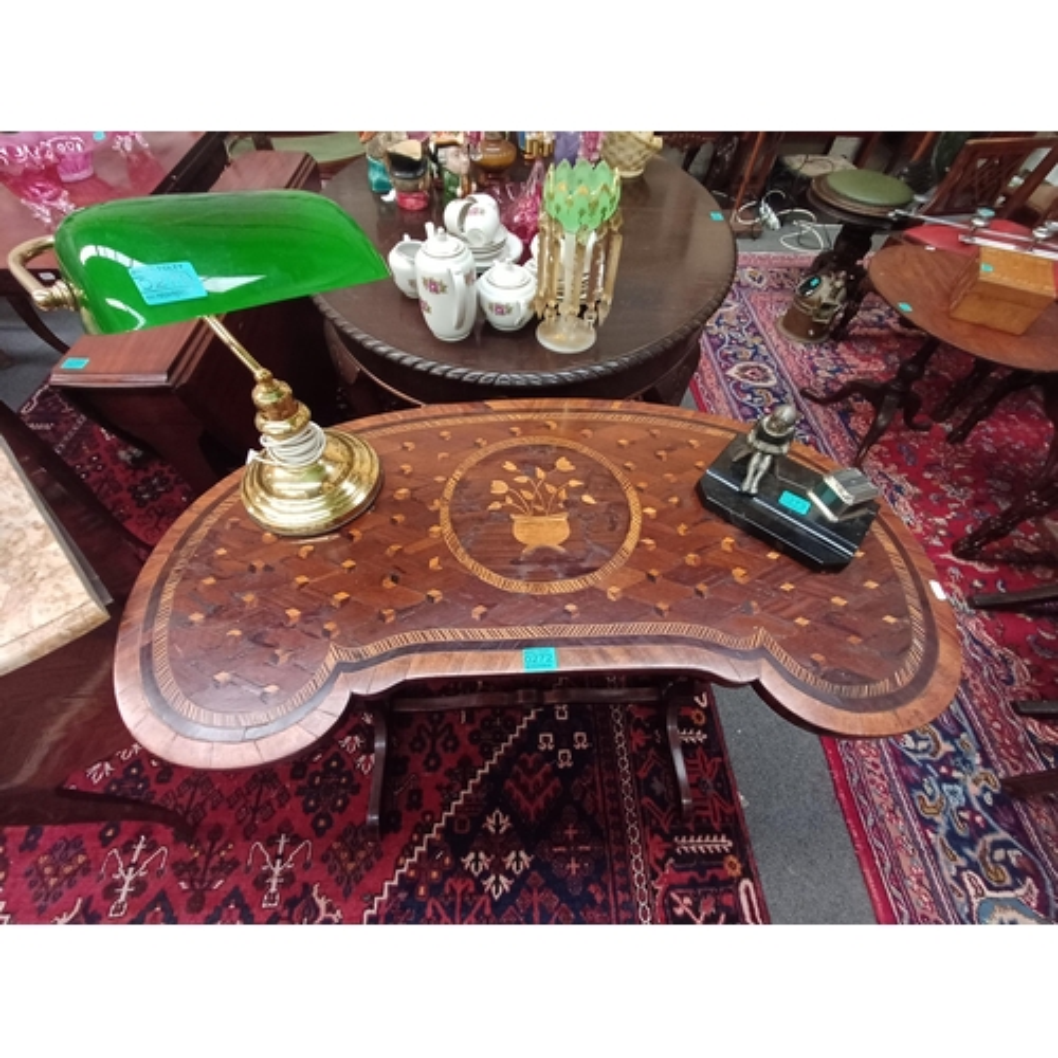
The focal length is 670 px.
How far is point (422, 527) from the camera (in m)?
0.912
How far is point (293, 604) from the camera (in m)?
0.844
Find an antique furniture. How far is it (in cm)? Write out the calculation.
Position in the image: (515, 591)
Opposite edges: (128, 610), (934, 572)
Apparent span = sqrt((934 - 128)^2 + (610 - 572)^2) = 807 px
Physical span: about 102.3 cm
Distance from the camera = focal length * physical span / apparent span = 670 * 102.3 / 807 = 84.9 cm
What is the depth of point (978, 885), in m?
1.173
